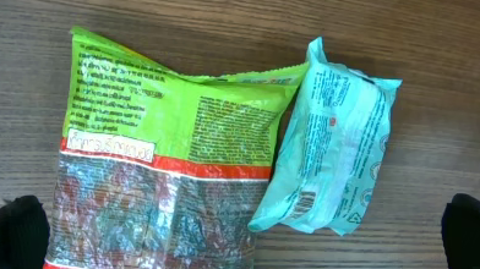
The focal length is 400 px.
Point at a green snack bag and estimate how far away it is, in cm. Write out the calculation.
Position in the image: (168, 137)
Endpoints: (59, 161), (265, 190)
Apparent size = sqrt((265 - 59)^2 + (190 - 161)^2) = 208 px
Real size ≈ 12.4 cm
Distance from the camera = focal length * real size / apparent size = 400 * 12.4 / 208 = 23.8 cm
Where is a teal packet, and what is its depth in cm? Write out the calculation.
Position in the image: (332, 153)
Endpoints: (303, 232), (357, 71)
Apparent size = sqrt((357 - 303)^2 + (232 - 71)^2) = 170 px
Real size ≈ 11.1 cm
Distance from the camera = focal length * real size / apparent size = 400 * 11.1 / 170 = 26.1 cm
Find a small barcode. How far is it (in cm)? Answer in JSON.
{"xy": [307, 197], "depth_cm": 24.6}
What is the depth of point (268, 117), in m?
0.248
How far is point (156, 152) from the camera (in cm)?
23.0
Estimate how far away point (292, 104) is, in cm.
26.9
